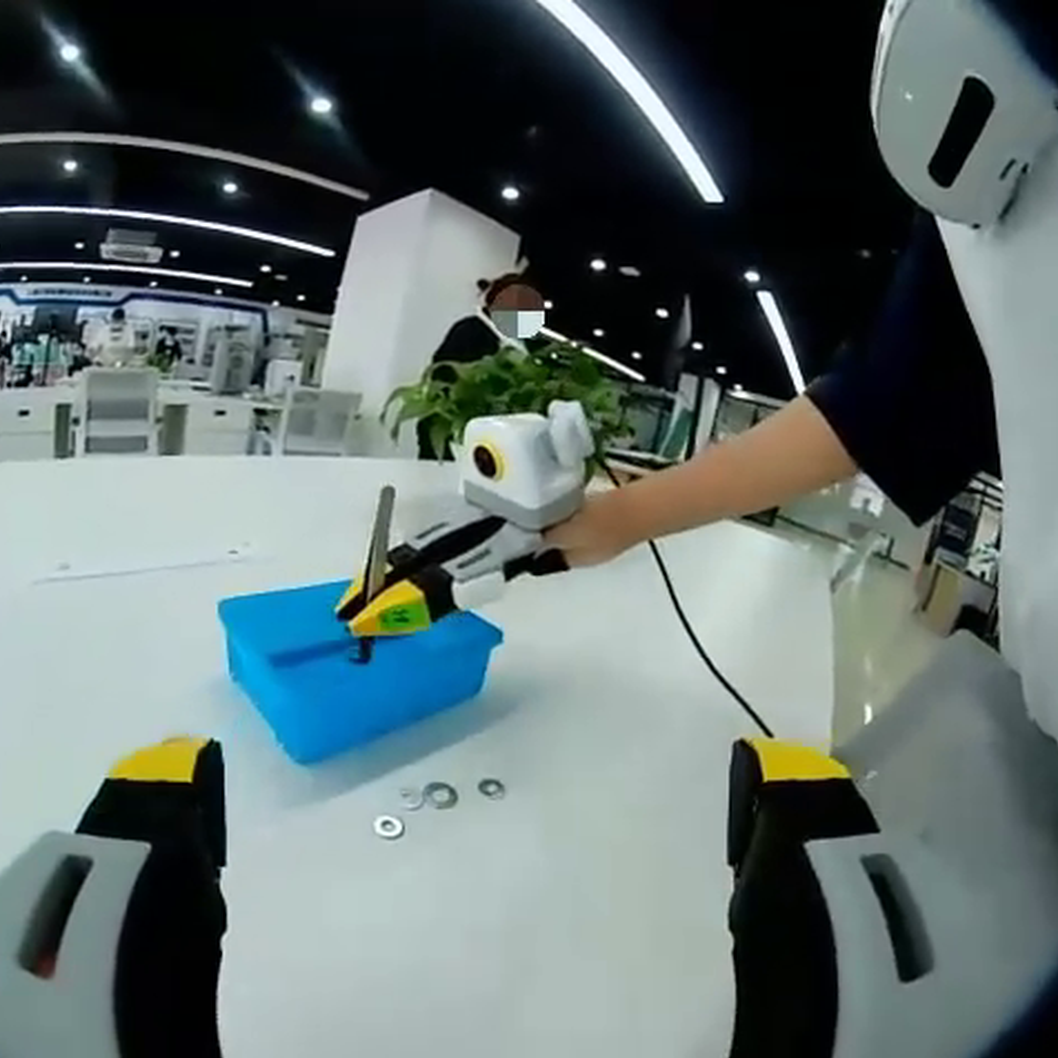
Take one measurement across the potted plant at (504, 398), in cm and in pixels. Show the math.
Actual size: about 39.8 cm
Opposite edges: (390, 397), (621, 400)
Size in the image = sqrt((621 - 390)^2 + (400 - 397)^2) = 231 px
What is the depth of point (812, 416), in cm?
25.3
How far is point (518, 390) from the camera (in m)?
0.717
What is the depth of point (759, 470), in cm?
28.5
